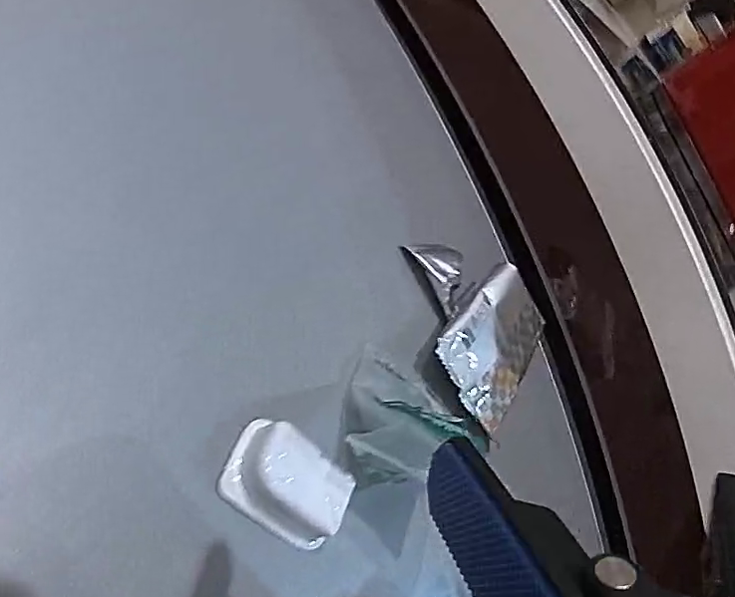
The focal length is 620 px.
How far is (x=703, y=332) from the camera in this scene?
304 millimetres

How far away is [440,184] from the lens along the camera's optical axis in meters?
0.38

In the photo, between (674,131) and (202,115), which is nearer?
(202,115)

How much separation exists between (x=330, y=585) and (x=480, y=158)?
0.30 metres

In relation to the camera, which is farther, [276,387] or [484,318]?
[484,318]

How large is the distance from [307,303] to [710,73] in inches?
16.03

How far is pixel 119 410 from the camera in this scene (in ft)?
0.59

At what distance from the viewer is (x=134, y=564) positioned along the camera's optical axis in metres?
0.16

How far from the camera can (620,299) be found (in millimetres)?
346

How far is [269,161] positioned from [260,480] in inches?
6.01

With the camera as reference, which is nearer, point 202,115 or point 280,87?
point 202,115

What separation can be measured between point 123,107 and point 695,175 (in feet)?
1.38

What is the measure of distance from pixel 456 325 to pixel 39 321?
0.632ft

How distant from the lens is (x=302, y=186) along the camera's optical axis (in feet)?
0.95

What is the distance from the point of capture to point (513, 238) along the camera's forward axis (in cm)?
40.8

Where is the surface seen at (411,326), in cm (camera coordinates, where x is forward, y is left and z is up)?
(30.3, -2.2, -1.4)

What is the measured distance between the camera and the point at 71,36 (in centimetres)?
23.0

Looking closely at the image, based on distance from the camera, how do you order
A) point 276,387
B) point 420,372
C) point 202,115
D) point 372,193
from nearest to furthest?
point 276,387
point 202,115
point 420,372
point 372,193

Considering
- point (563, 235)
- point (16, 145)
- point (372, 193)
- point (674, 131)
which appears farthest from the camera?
point (674, 131)

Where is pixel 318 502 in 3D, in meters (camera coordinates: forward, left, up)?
(0.202, 0.015, -0.070)

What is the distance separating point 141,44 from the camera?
10.12 inches

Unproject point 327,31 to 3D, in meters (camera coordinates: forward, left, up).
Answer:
(0.381, 0.019, 0.176)

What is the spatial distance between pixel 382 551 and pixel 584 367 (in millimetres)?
202
